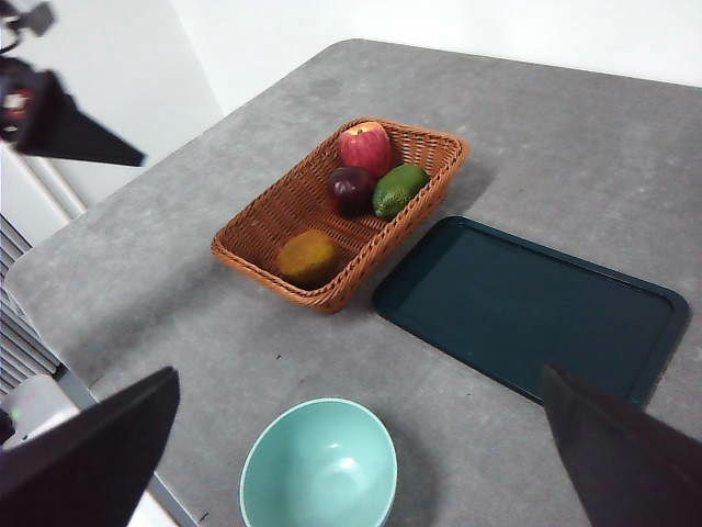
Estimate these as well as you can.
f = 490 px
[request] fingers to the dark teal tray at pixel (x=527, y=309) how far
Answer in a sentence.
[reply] The dark teal tray lies roughly 39.6 cm from the fingertips.
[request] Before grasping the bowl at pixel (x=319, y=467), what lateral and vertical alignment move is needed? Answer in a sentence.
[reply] You point straight at the bowl after moving 3.4 cm left and 23.9 cm down.
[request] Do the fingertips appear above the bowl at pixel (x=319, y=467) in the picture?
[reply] Yes.
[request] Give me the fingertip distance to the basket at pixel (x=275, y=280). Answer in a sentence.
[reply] The gap between the jaw tips and the basket is about 39.2 cm.
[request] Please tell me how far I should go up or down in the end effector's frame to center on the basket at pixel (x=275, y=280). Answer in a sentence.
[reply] For the arm to point straight at the basket at pixel (x=275, y=280), its up/down shift in gripper coordinates is 12.8 cm down.
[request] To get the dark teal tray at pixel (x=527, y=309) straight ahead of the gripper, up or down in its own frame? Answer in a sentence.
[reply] For pointing at the dark teal tray at pixel (x=527, y=309), the required vertical shift in the gripper's own frame is down.
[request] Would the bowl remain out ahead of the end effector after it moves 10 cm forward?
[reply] yes
